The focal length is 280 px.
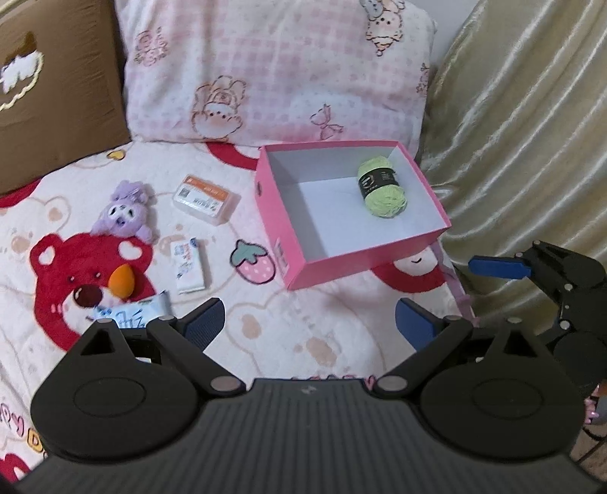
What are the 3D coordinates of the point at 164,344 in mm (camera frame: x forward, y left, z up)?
(73, 41, -29)

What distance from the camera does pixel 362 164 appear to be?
1.775ft

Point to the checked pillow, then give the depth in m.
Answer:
(281, 72), 0.445 m

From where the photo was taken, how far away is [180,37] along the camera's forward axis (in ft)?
1.116

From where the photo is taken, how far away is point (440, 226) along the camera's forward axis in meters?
0.465

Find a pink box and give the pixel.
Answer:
(296, 244)

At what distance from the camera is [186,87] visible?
41.4 cm

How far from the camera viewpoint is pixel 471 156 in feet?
2.477

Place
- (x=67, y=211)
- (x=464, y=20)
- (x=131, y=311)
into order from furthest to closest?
1. (x=464, y=20)
2. (x=67, y=211)
3. (x=131, y=311)

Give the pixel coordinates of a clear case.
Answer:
[206,199]

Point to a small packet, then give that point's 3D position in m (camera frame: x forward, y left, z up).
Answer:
(188, 264), at (0.395, 0.168, -0.027)

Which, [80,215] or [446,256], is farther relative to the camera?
[446,256]

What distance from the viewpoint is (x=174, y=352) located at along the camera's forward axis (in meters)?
0.070

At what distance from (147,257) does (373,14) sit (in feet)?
1.939

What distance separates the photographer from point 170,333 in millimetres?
80

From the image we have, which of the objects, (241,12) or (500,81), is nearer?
(241,12)

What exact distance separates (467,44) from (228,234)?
0.862 metres

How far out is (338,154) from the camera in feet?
1.625

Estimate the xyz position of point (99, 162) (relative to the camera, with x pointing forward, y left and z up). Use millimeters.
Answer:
(419, 388, 154)

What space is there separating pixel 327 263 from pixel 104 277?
0.334 m

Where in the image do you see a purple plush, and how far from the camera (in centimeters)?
(125, 213), 37.6 centimeters

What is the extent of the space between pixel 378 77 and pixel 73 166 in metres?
0.625
